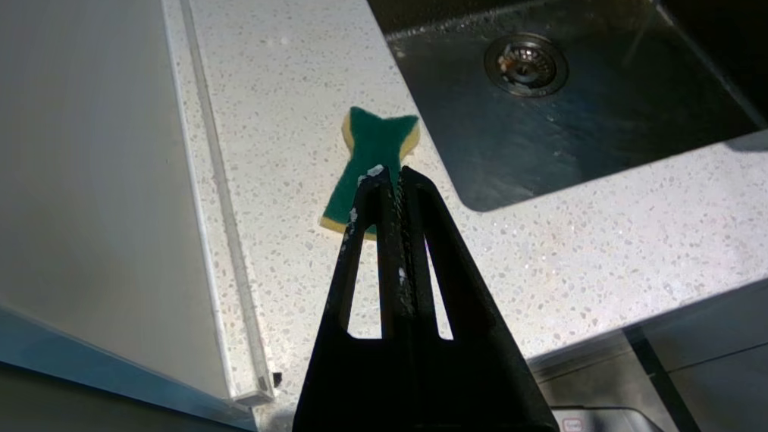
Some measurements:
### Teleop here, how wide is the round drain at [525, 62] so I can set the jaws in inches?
About 4.6 inches, judging by the image.

